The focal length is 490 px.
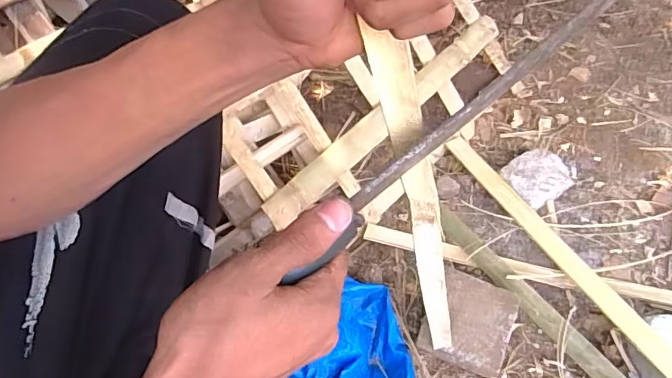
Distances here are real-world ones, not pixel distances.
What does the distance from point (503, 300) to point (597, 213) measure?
9.15 inches

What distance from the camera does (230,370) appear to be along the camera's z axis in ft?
0.768

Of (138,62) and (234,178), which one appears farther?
(234,178)

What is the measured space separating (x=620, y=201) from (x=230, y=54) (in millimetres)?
660

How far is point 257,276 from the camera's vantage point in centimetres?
23.8

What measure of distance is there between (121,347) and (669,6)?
104.9 cm

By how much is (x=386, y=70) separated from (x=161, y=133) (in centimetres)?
12.8

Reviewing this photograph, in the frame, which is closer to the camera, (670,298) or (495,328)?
(495,328)

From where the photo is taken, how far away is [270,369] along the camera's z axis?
0.245m

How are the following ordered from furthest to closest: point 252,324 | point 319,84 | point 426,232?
1. point 319,84
2. point 426,232
3. point 252,324

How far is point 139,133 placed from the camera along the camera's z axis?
0.878ft

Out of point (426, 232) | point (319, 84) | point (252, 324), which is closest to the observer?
point (252, 324)

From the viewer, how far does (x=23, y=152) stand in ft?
0.883

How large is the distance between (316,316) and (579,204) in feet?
1.924

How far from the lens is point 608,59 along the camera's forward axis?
85.3 centimetres

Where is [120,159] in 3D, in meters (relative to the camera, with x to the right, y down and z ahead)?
(-0.121, -0.017, 0.278)

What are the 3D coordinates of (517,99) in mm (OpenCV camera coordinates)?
(296, -146, 807)

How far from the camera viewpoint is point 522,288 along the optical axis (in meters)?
0.614

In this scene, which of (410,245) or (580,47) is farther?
(580,47)

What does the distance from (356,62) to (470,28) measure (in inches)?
8.39

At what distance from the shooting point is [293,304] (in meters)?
0.249

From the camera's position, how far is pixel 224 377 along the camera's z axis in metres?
0.234

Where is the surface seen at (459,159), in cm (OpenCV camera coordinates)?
(18.8, -4.5, 75.1)
